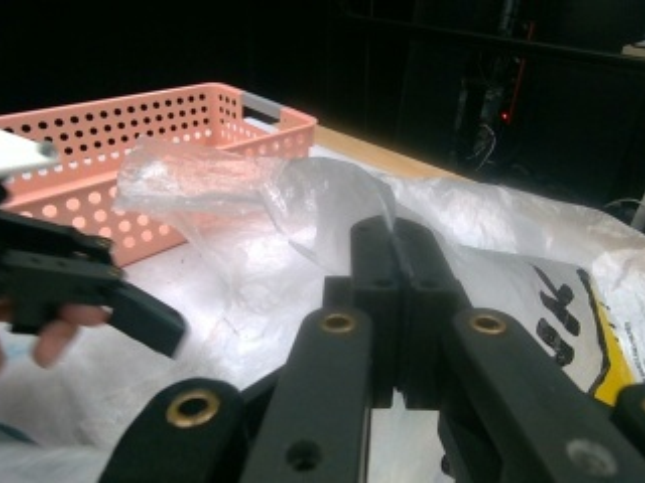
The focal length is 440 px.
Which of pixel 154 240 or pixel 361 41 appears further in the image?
pixel 361 41

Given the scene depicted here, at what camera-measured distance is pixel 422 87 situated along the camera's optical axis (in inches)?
60.38

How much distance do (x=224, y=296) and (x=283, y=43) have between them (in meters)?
1.016

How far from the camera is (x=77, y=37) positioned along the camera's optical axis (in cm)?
84.7

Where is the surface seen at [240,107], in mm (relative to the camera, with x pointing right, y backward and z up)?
(-96, -530, 160)

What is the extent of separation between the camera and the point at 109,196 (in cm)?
33.1

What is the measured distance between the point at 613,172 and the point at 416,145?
2.254 feet

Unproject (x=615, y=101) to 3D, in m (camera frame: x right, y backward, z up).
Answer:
(0.960, -1.361, 0.459)

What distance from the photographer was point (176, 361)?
287mm

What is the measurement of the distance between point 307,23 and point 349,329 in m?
1.290

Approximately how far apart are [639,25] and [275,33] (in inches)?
49.91

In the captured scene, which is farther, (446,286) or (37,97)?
(37,97)

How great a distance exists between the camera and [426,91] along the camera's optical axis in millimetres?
1540

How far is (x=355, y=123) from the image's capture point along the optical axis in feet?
4.928

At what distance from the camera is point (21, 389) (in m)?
0.273

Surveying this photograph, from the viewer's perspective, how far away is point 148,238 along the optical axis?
37.1 cm

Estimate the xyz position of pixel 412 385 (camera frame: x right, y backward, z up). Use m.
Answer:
(0.017, -0.081, -0.027)

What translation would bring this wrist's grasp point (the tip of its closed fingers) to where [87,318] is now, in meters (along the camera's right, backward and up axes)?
(-0.130, -0.107, -0.029)

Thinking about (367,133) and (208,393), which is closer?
(208,393)

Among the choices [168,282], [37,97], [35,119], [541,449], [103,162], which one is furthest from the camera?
[37,97]

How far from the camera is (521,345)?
64 mm

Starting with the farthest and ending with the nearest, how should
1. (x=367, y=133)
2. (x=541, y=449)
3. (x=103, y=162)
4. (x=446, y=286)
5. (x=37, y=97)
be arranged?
(x=367, y=133) > (x=37, y=97) > (x=103, y=162) > (x=446, y=286) > (x=541, y=449)

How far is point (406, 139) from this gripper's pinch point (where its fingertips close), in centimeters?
162.2

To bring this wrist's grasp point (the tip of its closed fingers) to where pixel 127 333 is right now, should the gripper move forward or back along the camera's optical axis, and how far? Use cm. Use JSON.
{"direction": "forward", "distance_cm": 10.6}

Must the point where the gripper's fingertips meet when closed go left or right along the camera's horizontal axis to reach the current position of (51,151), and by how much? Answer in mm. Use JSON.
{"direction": "left", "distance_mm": 122}

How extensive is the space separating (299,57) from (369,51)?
0.284 m

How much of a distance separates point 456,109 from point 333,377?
5.420 feet
